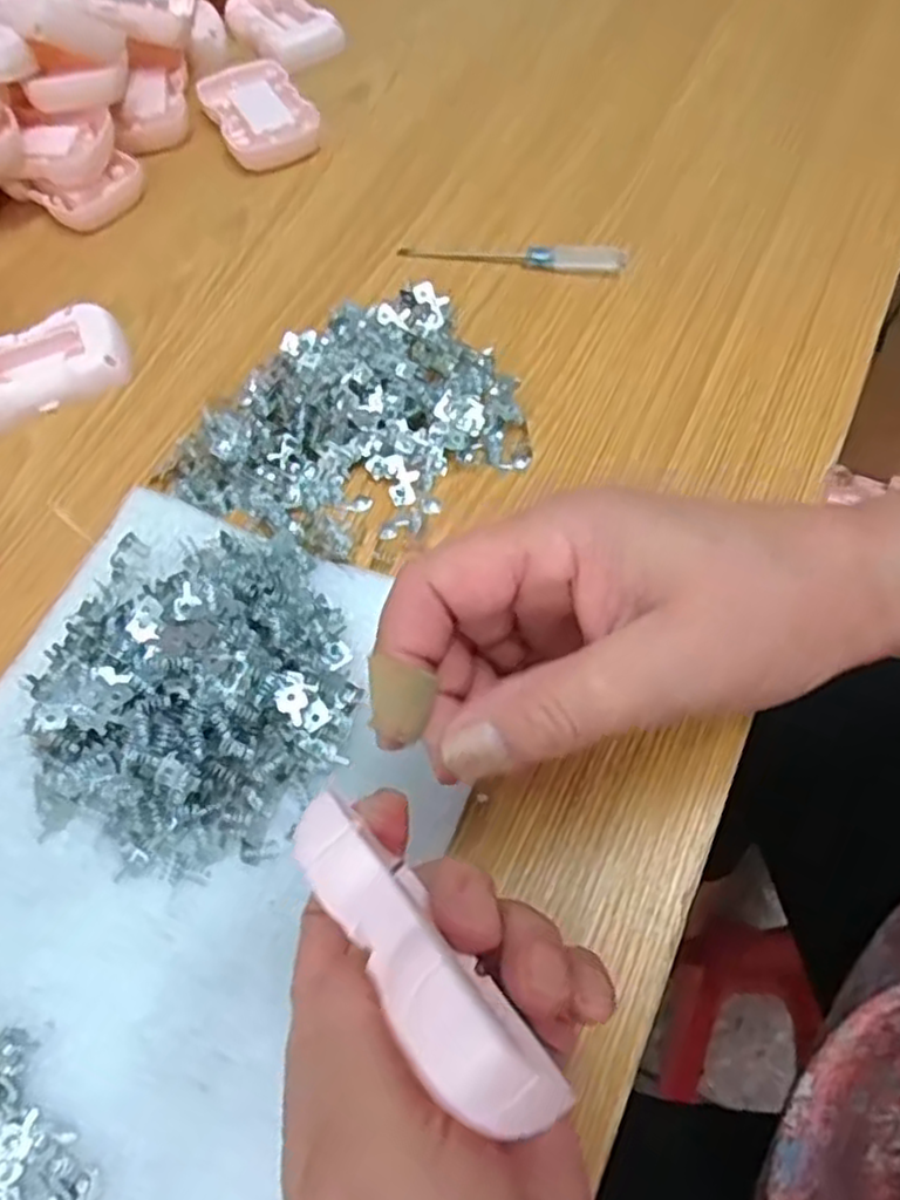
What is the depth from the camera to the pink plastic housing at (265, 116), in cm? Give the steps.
Opposite edges: (232, 66), (292, 164)
Real span across the line of sight ≈ 6.8 cm
Apparent span = √((292 - 232)² + (164 - 66)²) = 115 px
Focal length ≈ 810 px
Distance = focal length × real span / apparent span = 810 × 6.8 / 115 = 47.9 cm
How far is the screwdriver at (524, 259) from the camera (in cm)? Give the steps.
Opposite edges: (399, 256), (626, 256)
Real span across the line of sight ≈ 11.6 cm
Apparent span = 626 - 399 = 227 px
Distance = focal length × real span / apparent span = 810 × 11.6 / 227 = 41.4 cm
